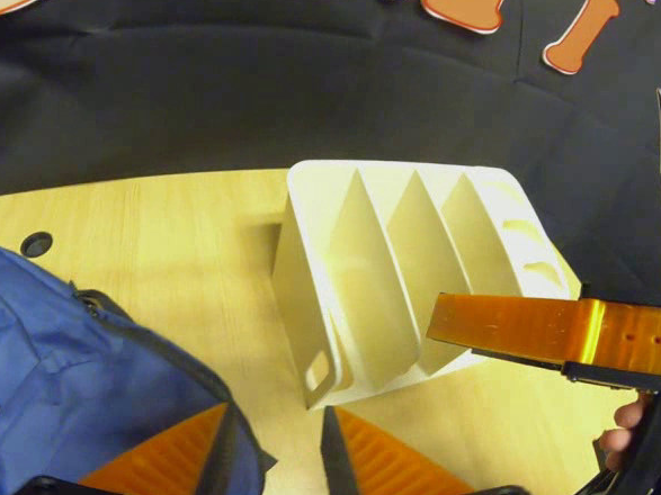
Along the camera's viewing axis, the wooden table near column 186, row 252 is 0.470 metres out.
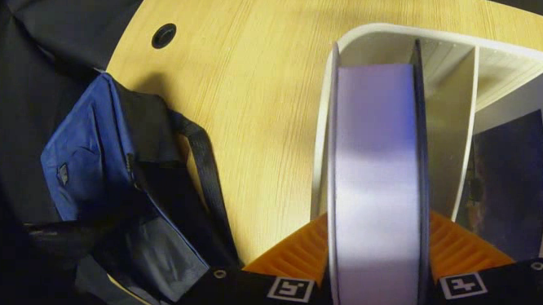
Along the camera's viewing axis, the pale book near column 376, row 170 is 0.101 metres out.
